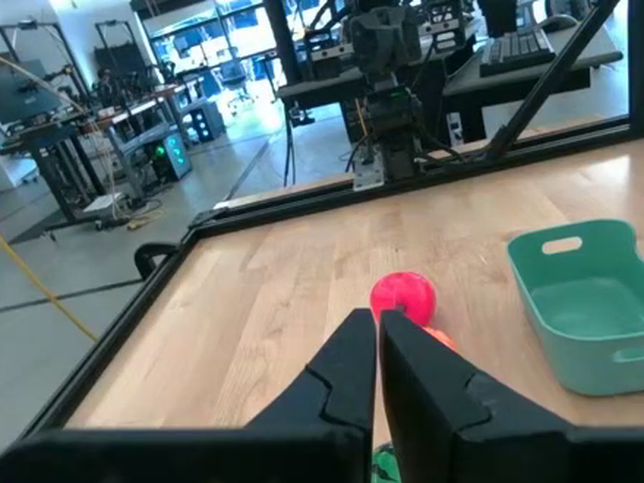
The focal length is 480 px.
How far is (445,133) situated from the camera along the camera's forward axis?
110.7cm

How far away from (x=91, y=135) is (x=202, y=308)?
4193 mm

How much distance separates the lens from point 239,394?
0.434 meters

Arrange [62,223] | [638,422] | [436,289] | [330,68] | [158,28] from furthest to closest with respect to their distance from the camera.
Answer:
[158,28] > [62,223] > [330,68] > [436,289] > [638,422]

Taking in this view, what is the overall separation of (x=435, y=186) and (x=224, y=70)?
4749 millimetres

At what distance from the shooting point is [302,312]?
527 mm

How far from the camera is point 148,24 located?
4860mm

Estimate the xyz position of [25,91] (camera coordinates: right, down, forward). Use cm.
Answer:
(-229.4, -116.1, 373.2)

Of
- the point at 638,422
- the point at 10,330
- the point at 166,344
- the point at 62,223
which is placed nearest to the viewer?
the point at 638,422

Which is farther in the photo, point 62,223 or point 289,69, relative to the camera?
point 62,223

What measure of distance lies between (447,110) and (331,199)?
0.480m

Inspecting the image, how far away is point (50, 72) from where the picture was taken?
4026mm

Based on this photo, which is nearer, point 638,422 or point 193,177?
point 638,422

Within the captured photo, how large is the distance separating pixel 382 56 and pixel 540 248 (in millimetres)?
269

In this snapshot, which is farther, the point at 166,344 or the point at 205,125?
the point at 205,125

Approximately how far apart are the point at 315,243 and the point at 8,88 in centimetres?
398.9

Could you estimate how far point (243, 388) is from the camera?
1.437 feet

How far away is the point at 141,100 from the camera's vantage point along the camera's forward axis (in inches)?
178.60

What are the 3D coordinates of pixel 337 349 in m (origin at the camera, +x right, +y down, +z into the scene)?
(0.003, 0.019, 0.083)

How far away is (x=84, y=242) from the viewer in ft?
13.255

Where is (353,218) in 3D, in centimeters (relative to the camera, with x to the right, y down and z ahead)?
(4.8, -3.4, 72.4)

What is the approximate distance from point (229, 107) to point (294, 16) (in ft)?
14.043

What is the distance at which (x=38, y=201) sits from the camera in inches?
212.20
